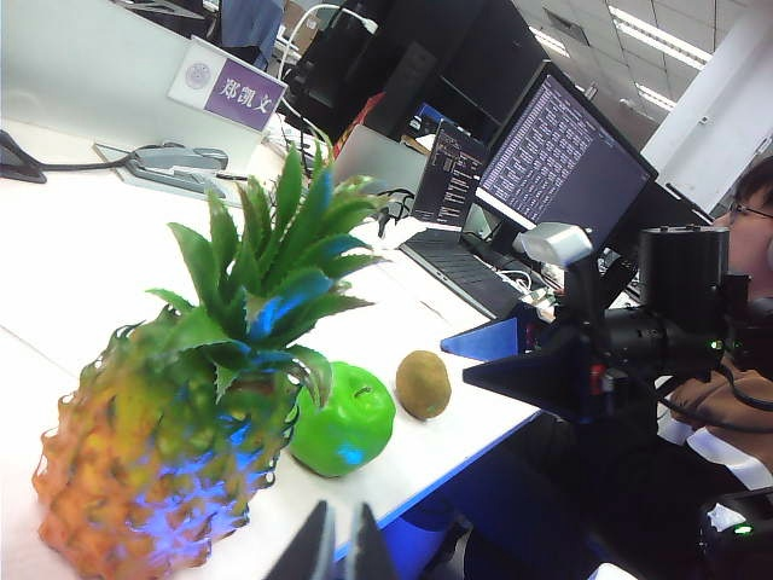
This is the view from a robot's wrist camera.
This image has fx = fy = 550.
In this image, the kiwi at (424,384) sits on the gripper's right.
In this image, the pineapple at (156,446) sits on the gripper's left.
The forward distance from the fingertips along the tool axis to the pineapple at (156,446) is 9.2 cm.
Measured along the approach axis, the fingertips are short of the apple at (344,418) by 22.6 cm.
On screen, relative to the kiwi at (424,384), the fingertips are lower.
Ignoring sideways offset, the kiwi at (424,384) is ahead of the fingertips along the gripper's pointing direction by 36.1 cm.
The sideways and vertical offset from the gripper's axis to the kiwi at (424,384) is 3.3 cm right and 26.1 cm down.
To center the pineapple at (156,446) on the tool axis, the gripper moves 8.5 cm left and 7.7 cm down.
